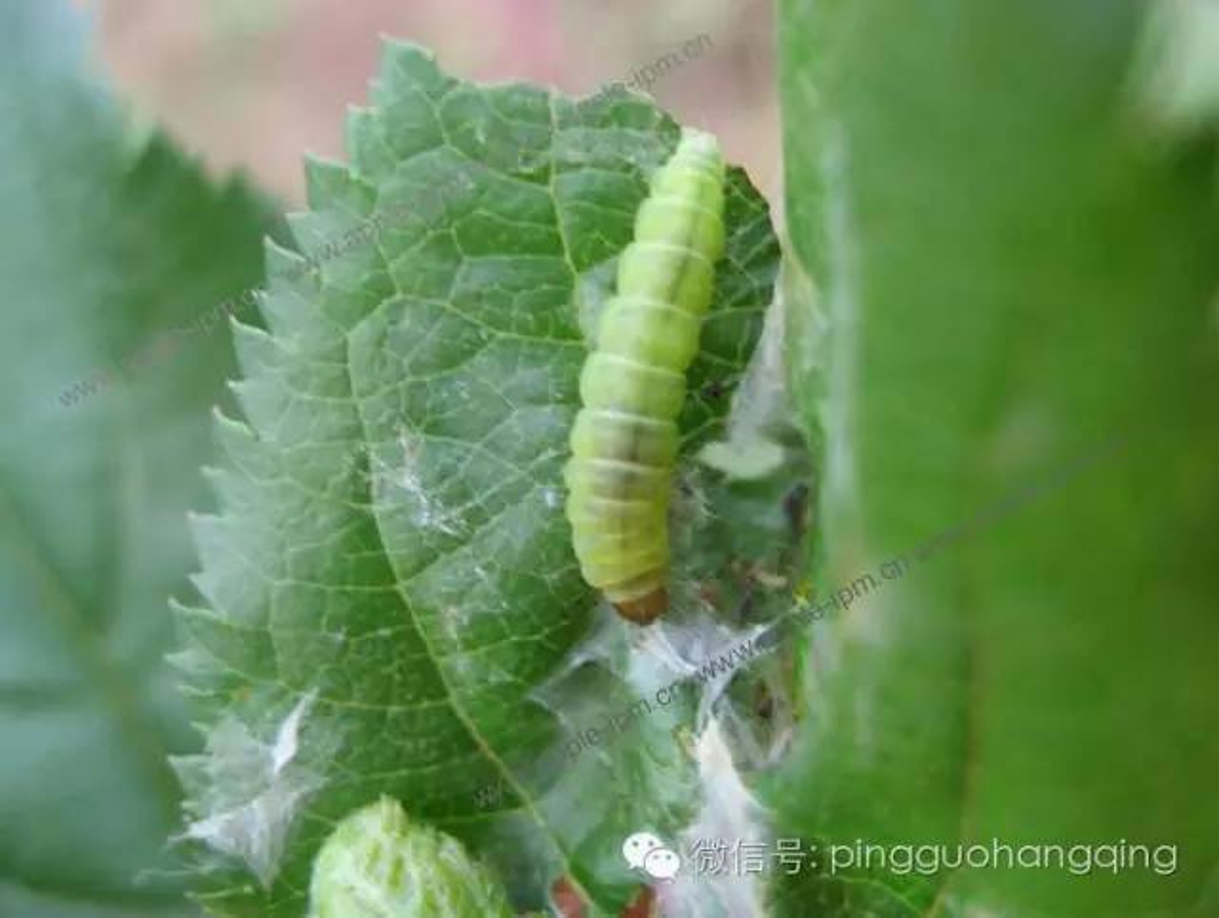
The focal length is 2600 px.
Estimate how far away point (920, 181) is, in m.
0.06
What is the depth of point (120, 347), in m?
0.11
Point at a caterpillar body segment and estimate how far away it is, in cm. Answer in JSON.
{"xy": [644, 385], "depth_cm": 9.1}
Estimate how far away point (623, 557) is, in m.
0.09
